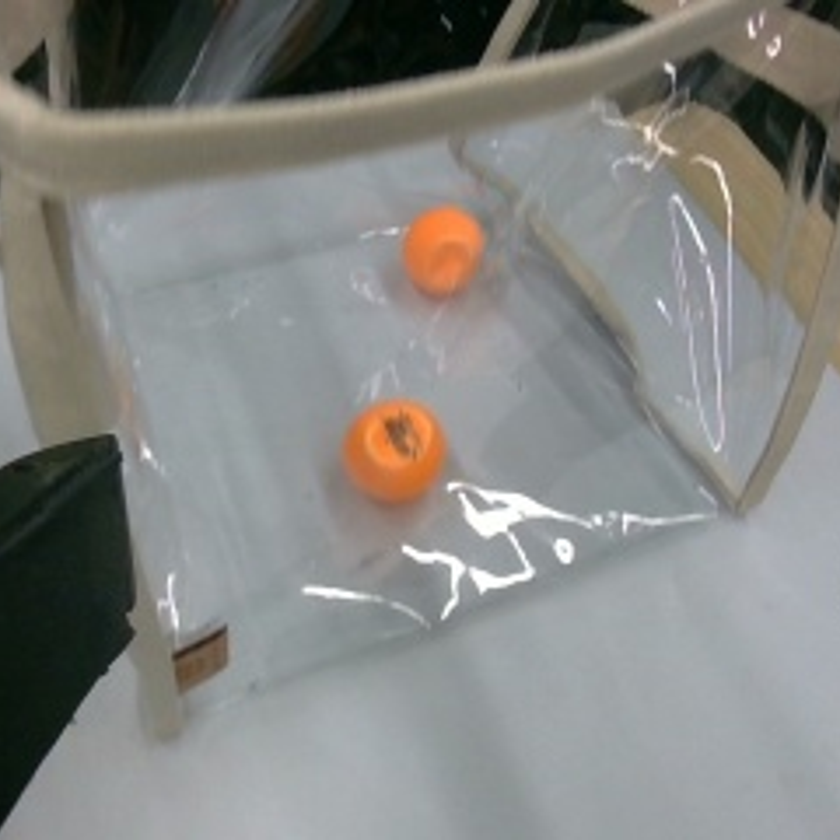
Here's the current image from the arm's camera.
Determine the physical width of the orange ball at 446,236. 4.1 centimeters
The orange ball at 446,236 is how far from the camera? 35.7 centimeters
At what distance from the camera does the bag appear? 40.0 centimeters
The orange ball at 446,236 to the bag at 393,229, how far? 5.2 centimeters
